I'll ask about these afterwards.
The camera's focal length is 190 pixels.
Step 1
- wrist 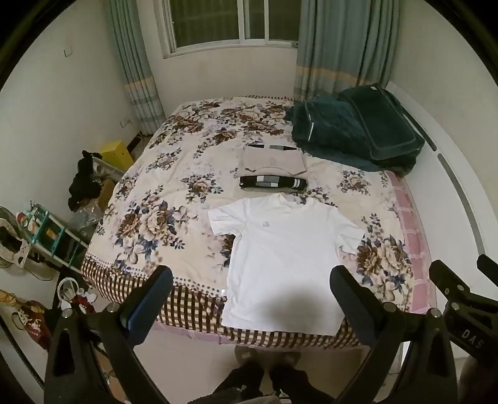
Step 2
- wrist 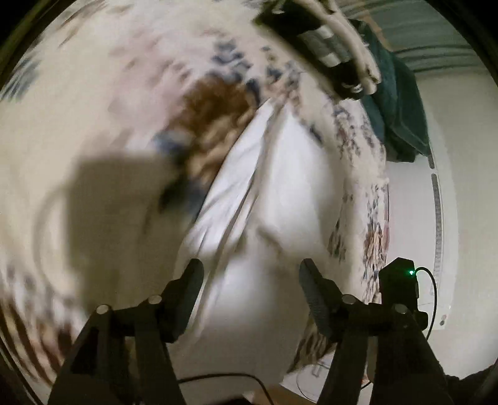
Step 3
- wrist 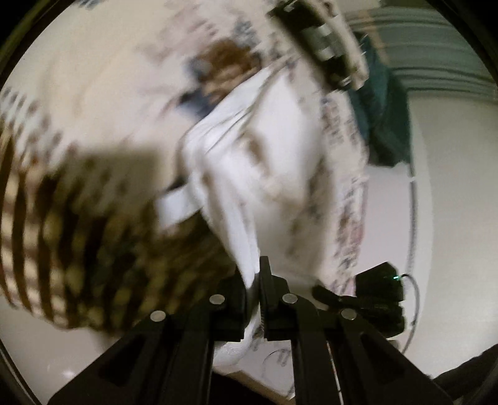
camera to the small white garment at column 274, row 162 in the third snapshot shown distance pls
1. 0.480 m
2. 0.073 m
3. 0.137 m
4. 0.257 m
4
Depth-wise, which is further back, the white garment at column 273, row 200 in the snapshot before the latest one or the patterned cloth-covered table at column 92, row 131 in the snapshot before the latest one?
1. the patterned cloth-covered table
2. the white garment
2
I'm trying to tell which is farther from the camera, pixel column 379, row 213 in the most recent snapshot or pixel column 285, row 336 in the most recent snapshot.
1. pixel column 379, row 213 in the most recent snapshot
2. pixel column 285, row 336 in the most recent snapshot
1
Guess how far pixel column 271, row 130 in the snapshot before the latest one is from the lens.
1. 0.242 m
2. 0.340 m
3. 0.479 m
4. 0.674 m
1
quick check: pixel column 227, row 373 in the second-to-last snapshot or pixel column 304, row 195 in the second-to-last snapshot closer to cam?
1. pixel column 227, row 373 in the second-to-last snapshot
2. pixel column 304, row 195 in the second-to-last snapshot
1
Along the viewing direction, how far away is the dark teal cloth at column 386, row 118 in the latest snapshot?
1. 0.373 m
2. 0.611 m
2
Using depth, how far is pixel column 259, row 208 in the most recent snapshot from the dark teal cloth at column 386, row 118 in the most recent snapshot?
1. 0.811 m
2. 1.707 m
1
